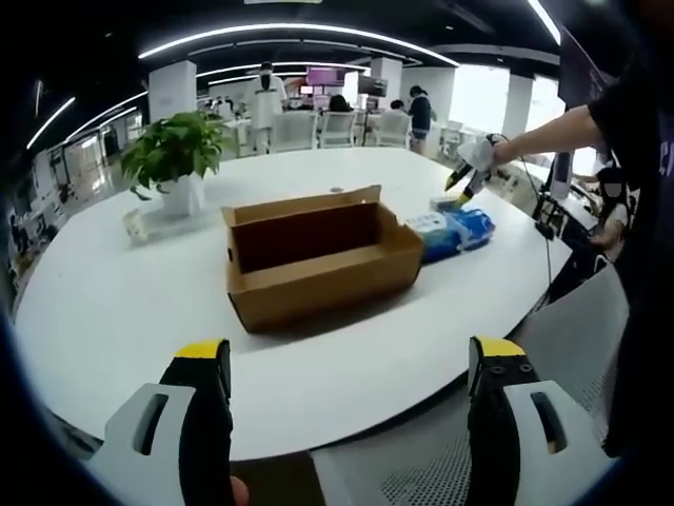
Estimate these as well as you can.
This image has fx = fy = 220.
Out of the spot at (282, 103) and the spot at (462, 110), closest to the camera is the spot at (282, 103).
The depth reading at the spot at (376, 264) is 30.2cm.
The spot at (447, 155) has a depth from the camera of 422.1cm.
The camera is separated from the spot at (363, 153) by 111.6cm.
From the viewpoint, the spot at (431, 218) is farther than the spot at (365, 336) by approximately 14.5cm.
